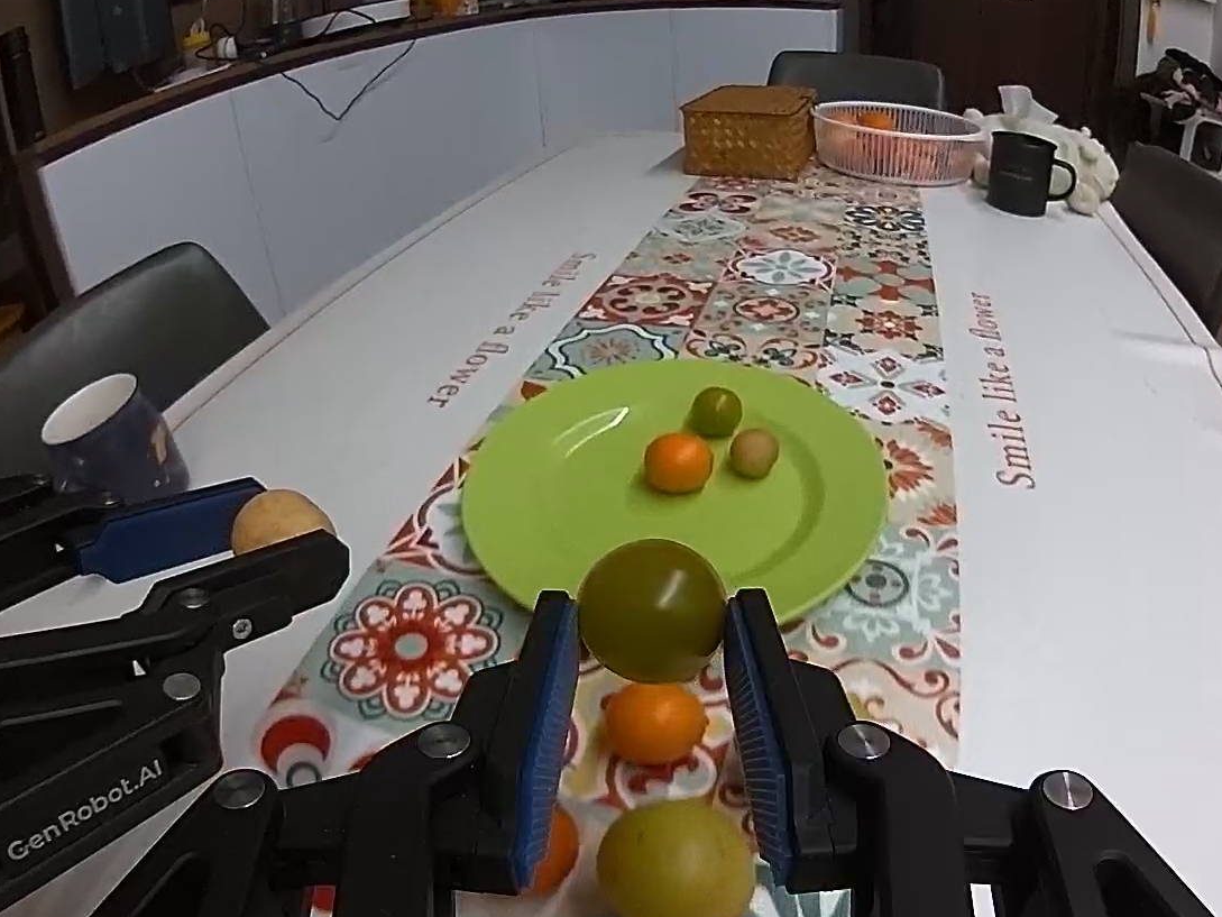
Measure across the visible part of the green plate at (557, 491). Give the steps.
Physical size ≈ 21.6 cm
Edges: (467, 475), (886, 497)
Size in the image = √((886 - 467)² + (497 - 475)²) = 420 px
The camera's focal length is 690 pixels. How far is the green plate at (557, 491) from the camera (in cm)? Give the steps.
Distance = focal length × physical size / size in the image = 690 × 21.6 / 420 = 35.5 cm
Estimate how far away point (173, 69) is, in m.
1.074
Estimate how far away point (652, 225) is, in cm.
72.4
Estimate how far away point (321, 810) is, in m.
0.064
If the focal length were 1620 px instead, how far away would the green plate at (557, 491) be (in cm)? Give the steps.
Distance = focal length × physical size / size in the image = 1620 × 21.6 / 420 = 83.3 cm
